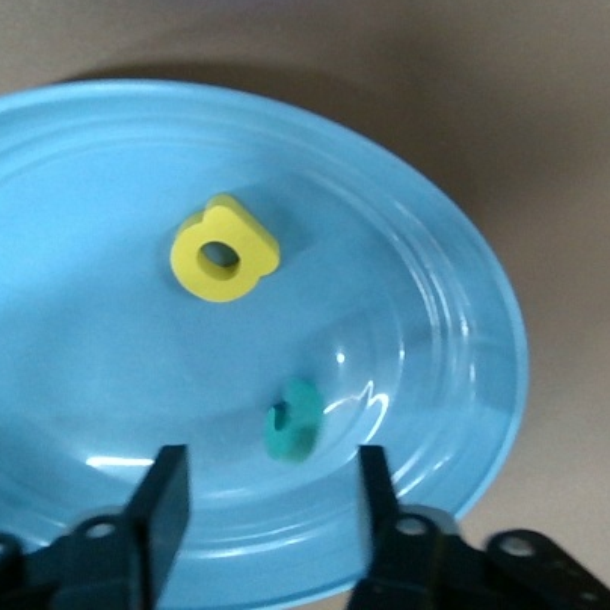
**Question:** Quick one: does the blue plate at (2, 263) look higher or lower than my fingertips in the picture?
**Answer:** Higher.

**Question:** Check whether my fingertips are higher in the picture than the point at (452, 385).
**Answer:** No.

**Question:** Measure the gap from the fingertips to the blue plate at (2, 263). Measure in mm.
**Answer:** 93 millimeters.

